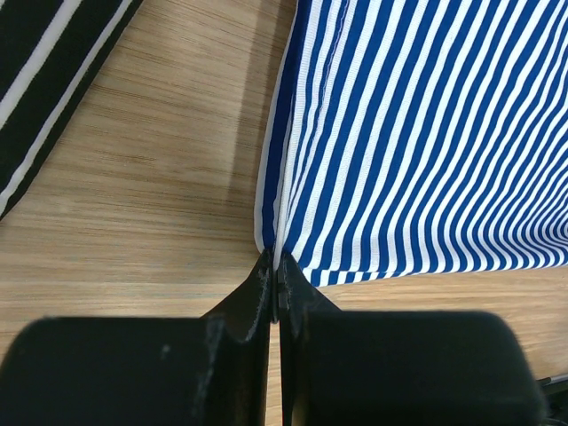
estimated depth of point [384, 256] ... 17.7 cm
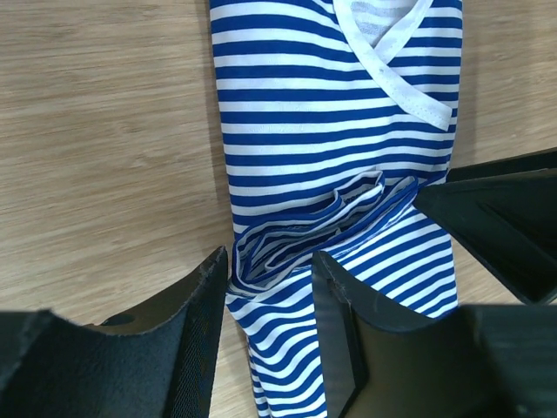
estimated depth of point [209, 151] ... 16.6 cm
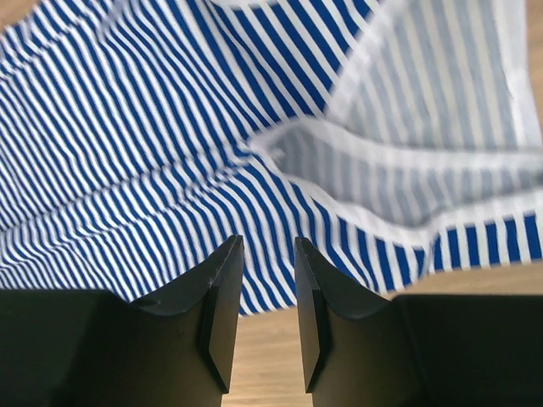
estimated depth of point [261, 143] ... 21.1 cm
